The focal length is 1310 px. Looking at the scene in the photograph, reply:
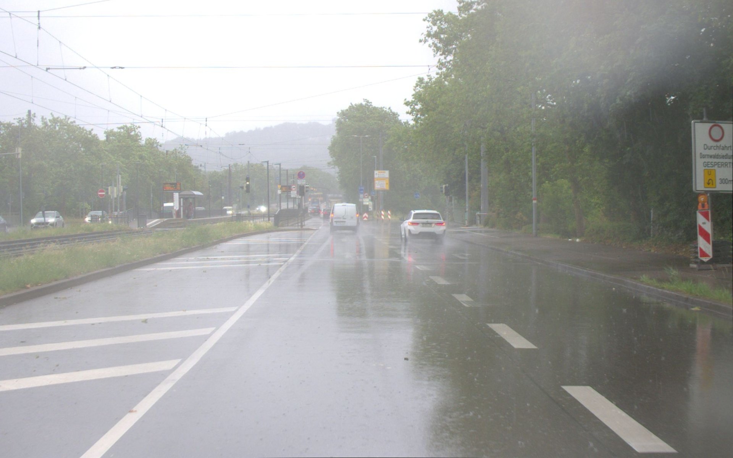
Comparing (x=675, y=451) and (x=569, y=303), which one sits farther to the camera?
(x=569, y=303)

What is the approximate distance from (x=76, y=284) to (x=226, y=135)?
604 cm

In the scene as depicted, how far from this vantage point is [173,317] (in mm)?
17960

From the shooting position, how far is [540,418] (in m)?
18.5

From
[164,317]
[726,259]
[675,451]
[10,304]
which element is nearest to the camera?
[675,451]

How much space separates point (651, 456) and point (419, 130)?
1074 centimetres

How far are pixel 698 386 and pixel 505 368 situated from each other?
12.1 metres

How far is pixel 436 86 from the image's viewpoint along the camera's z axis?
18609 millimetres

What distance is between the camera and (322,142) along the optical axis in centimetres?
1865

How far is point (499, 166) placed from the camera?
18.6 meters

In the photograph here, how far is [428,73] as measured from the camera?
18599 millimetres

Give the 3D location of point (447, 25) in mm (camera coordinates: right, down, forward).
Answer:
(1180, -2811, 18592)

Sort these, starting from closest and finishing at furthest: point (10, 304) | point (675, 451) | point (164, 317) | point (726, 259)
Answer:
point (675, 451)
point (164, 317)
point (10, 304)
point (726, 259)

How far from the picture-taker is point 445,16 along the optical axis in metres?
18.5

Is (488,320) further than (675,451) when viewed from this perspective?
Yes

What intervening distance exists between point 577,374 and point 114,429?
10.4 metres

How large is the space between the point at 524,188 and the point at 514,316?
182cm

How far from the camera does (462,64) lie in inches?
732

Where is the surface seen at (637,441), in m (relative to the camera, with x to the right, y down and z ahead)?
(1.83, 1.44, 8.76)

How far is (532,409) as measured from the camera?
60.6ft

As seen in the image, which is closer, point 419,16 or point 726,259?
point 419,16

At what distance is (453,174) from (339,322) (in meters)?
2.65

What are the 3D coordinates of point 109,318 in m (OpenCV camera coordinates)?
(-3.69, 1.35, 18.95)
